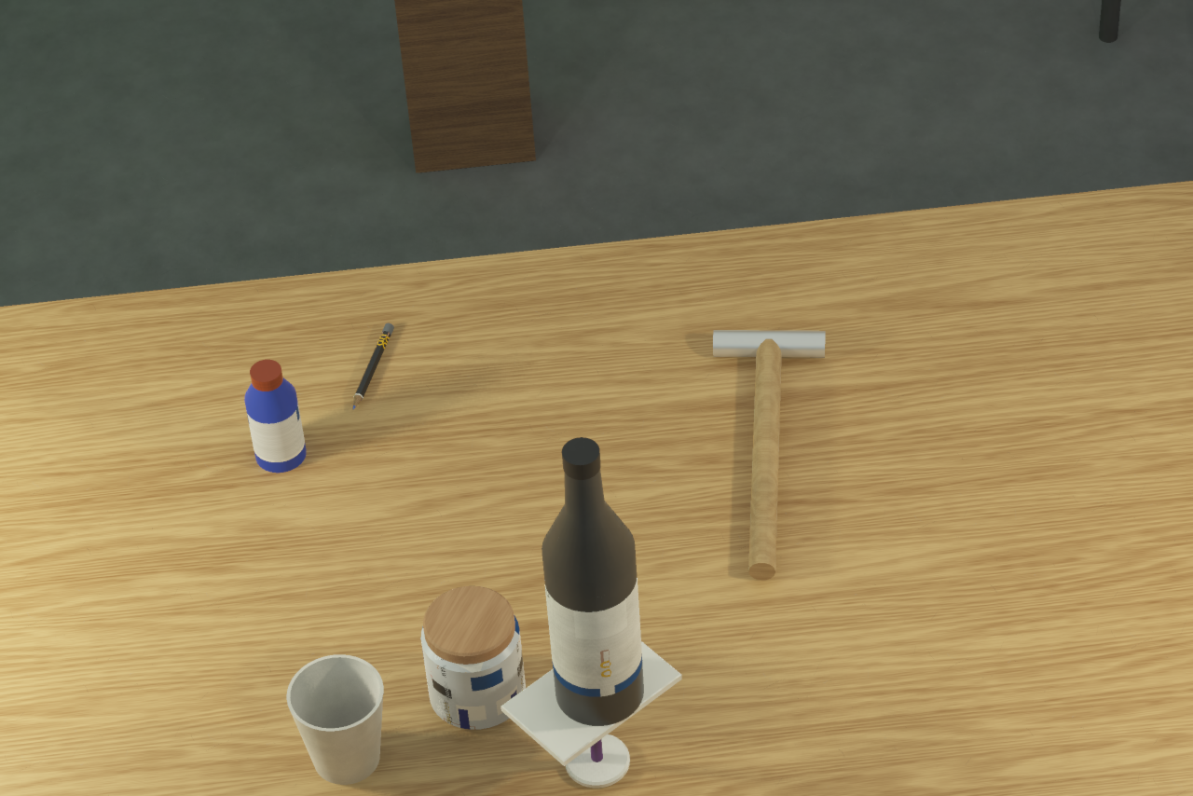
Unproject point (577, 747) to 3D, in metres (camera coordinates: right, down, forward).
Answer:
(-0.016, 0.294, 2.557)

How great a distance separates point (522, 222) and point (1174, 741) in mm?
1846

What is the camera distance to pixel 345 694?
267.9 cm

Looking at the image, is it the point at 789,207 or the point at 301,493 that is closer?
the point at 301,493

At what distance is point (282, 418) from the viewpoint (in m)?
2.884

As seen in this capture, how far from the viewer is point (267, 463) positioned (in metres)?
2.928

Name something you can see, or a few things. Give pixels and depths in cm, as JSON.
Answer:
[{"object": "jar", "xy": [472, 656], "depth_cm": 263.0}, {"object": "hammer", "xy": [766, 426], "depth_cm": 291.0}]

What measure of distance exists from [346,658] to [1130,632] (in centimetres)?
70.7

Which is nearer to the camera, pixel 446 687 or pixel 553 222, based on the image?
pixel 446 687

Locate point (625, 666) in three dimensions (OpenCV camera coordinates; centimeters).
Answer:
(2.4, 22.4, 252.9)

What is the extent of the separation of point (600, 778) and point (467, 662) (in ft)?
0.511

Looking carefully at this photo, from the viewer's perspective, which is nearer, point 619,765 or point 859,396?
point 619,765

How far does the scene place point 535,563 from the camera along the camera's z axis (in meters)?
2.838

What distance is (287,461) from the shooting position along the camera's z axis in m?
2.926

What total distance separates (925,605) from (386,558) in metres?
0.504

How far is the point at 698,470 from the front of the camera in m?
2.909

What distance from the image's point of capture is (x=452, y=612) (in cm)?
266.2

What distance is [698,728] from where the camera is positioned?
269.4cm
